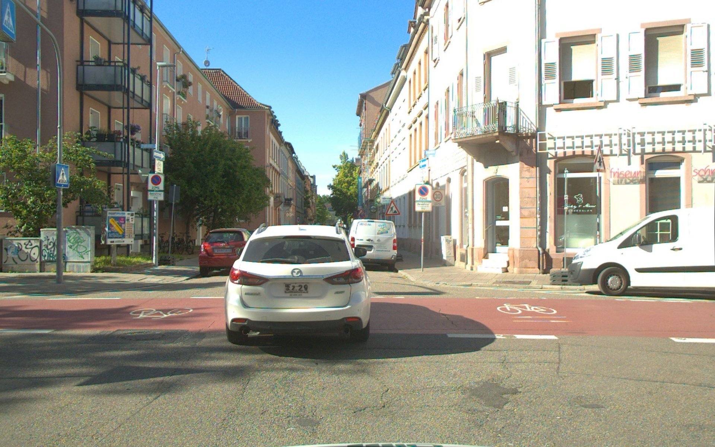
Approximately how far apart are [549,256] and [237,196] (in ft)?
61.8

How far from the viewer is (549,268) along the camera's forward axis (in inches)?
744

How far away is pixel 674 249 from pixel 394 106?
35941 millimetres

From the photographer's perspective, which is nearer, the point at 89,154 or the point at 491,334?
the point at 491,334

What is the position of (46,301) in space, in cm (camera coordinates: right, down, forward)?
(-639, 157, 1214)

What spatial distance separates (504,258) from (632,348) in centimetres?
1266

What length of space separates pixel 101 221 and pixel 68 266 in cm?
519

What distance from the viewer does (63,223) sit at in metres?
22.4

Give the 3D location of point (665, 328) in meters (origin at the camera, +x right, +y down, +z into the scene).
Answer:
(4.43, 1.52, 8.82)

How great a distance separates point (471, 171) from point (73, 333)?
50.0 feet

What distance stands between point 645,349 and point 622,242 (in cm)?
649

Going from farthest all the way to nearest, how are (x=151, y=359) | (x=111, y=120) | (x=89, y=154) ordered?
(x=111, y=120) > (x=89, y=154) > (x=151, y=359)

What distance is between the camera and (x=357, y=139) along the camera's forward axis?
252ft

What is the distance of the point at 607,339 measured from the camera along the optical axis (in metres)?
8.06

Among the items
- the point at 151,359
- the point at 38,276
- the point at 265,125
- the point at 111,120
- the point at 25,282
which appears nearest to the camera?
the point at 151,359

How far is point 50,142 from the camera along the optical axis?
22335 mm

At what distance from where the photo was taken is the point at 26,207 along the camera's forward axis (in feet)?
63.1

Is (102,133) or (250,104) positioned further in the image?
(250,104)

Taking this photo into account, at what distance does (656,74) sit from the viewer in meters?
18.1

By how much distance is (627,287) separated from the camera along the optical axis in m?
13.4

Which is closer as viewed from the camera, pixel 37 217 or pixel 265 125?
pixel 37 217

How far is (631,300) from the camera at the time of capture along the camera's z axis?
12.3 metres

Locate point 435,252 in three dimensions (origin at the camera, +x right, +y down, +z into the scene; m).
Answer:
(3.46, 1.50, 28.69)
